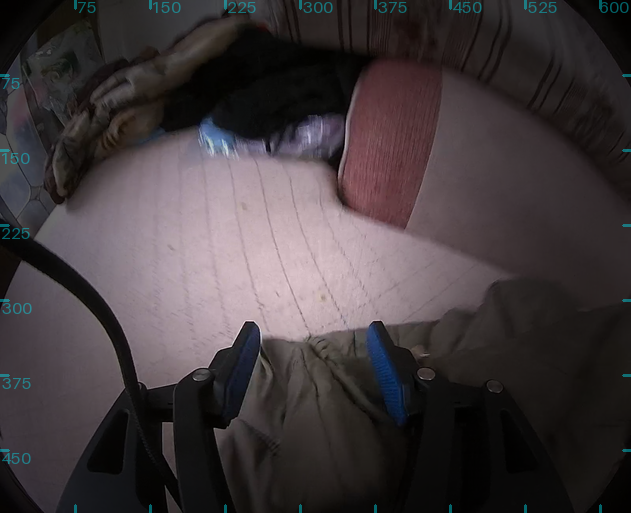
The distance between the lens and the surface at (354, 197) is 301 mm.
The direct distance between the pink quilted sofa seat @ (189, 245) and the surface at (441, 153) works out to 293 mm.
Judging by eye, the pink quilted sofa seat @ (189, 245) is 237 mm from the camera.
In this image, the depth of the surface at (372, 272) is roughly 256 mm.
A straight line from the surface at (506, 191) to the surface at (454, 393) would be 266 mm long.
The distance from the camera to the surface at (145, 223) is 246 mm.
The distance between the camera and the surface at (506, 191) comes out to 210 mm.
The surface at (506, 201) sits 217 mm from the camera.
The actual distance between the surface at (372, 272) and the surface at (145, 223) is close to 280 mm.
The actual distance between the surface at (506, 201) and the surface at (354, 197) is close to 199 mm.
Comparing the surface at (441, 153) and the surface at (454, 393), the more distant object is the surface at (441, 153).
